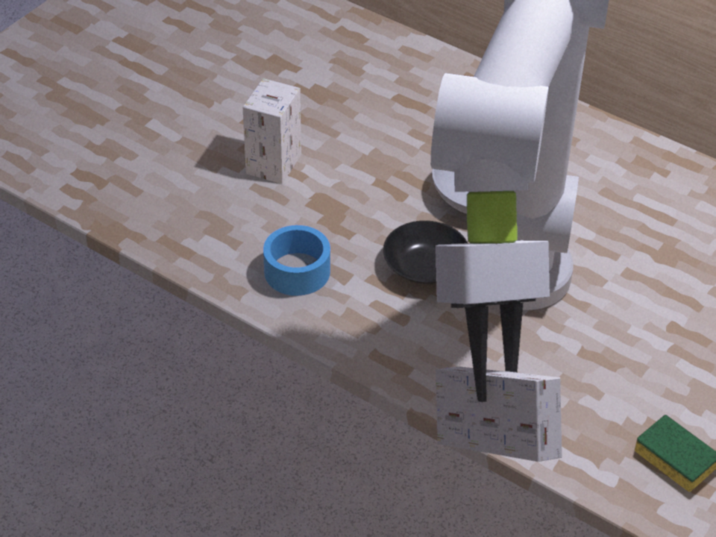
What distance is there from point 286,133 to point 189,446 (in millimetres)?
944

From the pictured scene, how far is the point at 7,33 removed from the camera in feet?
8.481

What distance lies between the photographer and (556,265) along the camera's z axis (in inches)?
85.29

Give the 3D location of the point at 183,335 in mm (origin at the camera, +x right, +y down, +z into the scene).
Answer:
(-371, 141, 3211)

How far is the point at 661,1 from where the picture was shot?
2.541 metres

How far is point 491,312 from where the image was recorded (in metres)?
2.148

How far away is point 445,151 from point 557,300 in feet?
1.853

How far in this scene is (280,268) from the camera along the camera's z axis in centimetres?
213.7

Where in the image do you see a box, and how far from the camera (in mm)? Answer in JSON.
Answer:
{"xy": [504, 416], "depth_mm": 1669}

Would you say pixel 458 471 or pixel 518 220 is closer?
pixel 518 220

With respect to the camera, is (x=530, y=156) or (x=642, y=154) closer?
(x=530, y=156)

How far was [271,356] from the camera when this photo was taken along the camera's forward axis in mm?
3172

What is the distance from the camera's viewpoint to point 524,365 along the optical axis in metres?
2.080

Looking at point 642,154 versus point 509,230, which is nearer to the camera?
point 509,230

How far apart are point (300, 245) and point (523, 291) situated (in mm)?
593

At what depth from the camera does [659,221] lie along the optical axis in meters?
2.283

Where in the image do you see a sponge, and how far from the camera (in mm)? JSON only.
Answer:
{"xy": [676, 453], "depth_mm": 1945}

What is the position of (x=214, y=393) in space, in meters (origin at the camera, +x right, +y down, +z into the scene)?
(-0.294, 0.256, 3.101)

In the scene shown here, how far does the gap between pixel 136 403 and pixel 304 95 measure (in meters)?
0.895
